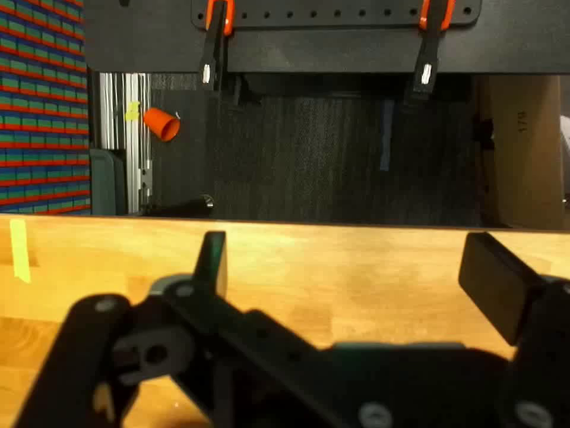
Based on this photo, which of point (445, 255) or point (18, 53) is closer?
point (445, 255)

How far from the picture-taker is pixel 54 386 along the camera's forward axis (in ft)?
0.26

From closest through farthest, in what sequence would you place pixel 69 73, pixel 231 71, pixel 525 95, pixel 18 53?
pixel 231 71
pixel 525 95
pixel 18 53
pixel 69 73

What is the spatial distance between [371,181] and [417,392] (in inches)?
53.58

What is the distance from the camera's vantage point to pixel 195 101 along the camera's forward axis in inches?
58.91

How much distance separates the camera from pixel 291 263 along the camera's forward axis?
0.52 metres

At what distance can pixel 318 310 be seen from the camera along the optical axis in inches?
20.51

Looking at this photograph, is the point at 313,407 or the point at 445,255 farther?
the point at 445,255

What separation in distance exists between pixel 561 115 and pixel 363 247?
0.55 m

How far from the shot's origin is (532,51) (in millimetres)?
461

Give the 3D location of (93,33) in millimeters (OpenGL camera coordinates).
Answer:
(-247, 232, -553)

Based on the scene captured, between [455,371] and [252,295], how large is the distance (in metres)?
0.46

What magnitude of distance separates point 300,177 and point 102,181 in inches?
24.45

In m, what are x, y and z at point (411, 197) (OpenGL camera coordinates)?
(0.398, 0.051, -1.396)

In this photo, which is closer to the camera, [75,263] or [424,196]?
[75,263]

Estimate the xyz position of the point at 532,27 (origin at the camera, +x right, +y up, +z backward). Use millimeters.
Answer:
(254, 191, -458)

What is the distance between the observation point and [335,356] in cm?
8.3

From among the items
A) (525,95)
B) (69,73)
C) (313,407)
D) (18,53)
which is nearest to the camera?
(313,407)

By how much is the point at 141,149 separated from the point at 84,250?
3.080 ft

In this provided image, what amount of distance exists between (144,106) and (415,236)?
120.7cm

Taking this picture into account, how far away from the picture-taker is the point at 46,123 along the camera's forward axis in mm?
1037

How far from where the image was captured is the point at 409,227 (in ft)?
1.62

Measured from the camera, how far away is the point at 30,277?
59.3 cm
